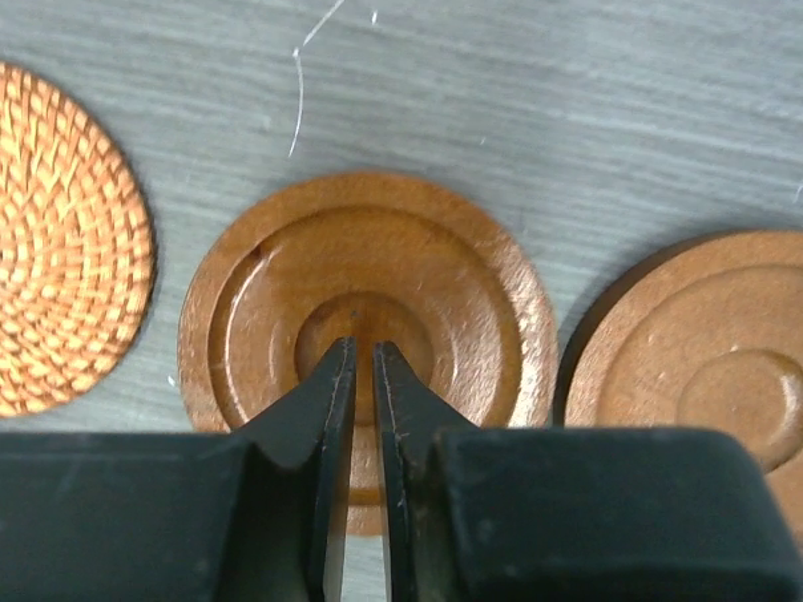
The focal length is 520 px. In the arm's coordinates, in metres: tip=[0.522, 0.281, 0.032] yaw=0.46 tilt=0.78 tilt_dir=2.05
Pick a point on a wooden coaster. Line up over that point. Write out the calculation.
Wooden coaster: at (372, 257)
Spot straight below the gripper: (363, 348)
Gap right in the image ≈ 0.003 m
Gap up in the image ≈ 0.027 m
Image right, in the arm's axes = (cos(yaw), sin(yaw)) = (cos(0.46), sin(0.46)) = (0.896, 0.444)
Image up, in the arm's axes = (-sin(yaw), cos(yaw)) = (-0.444, 0.896)
Move = gap right · image right + gap up · image up = 0.003 · (0.896, 0.444) + 0.027 · (-0.444, 0.896) = (-0.009, 0.026) m
Target = tip + move = (0.522, 0.281) + (-0.009, 0.026) = (0.513, 0.307) m
Distance to move = √((-0.009)² + 0.026²) = 0.028 m
Lined up before the move (within 0.02 m)? 0.028 ≥ 0.02, so no
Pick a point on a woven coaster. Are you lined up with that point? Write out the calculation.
Woven coaster: at (51, 226)
Spot straight below the gripper: (363, 348)
Gap right in the image ≈ -0.091 m
Gap up in the image ≈ 0.036 m
Image right, in the arm's axes = (cos(yaw), sin(yaw)) = (cos(0.46), sin(0.46)) = (0.896, 0.444)
Image up, in the arm's axes = (-sin(yaw), cos(yaw)) = (-0.444, 0.896)
Move = gap right · image right + gap up · image up = -0.091 · (0.896, 0.444) + 0.036 · (-0.444, 0.896) = (-0.098, -0.008) m
Target = tip + move = (0.522, 0.281) + (-0.098, -0.008) = (0.424, 0.273) m
Distance to move = √((-0.098)² + (-0.008)²) = 0.098 m
Lined up (within 0.02 m)? 0.098 ≥ 0.02, so no
